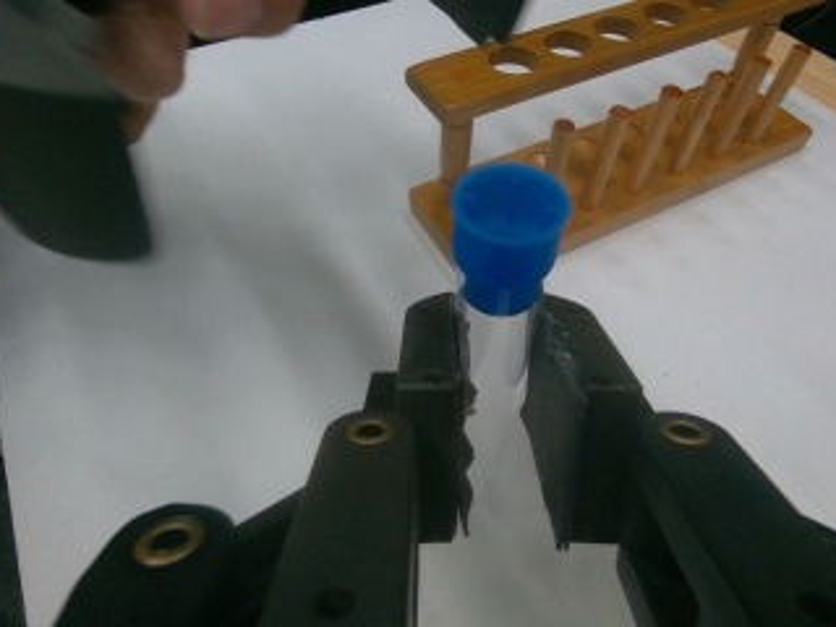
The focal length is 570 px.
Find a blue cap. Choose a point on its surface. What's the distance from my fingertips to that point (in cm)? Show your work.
Where the fingertips would meet: at (482, 345), depth ≈ 11.2 cm
Blue cap: at (510, 199), depth ≈ 6.7 cm
Forward = object depth - fingertip depth = 6.7 - 11.2 = -4.5 cm
Right of the fingertips ≈ 0.0 cm
Down from the fingertips ≈ -2.0 cm
Straight-line distance = √(forward² + right² + down²) = √((-4.5)² + 0.0² + (-2.0)²) = 4.9 cm
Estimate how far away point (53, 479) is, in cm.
21.9
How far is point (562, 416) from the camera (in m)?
0.081
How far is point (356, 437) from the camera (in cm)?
6.9
